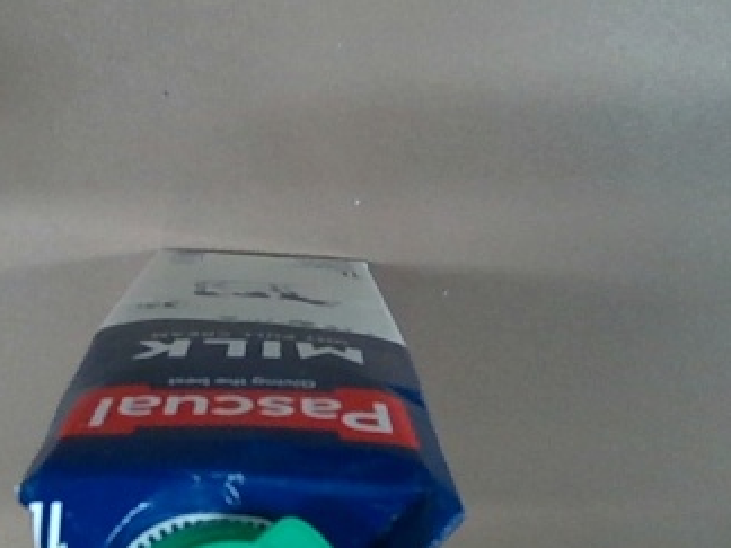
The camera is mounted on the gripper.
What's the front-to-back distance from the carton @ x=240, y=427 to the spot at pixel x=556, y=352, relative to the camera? Just about 7.4 in.
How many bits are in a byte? Eight bits
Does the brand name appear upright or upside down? The brand name appears upside down in the photo.
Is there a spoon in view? No, there is no spoon in view.
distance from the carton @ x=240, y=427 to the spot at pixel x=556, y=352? 8.1 in
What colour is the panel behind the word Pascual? The panel behind the word Pascual is red.
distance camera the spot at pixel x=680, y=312 About 12.5 in from the camera.
